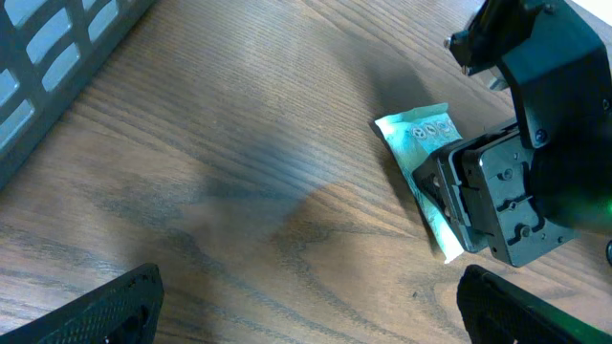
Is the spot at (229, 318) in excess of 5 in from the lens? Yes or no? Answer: yes
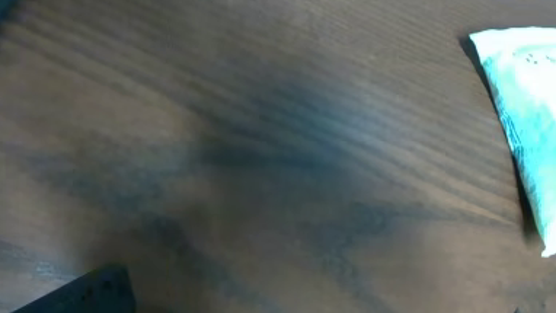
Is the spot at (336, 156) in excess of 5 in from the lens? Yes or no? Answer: yes
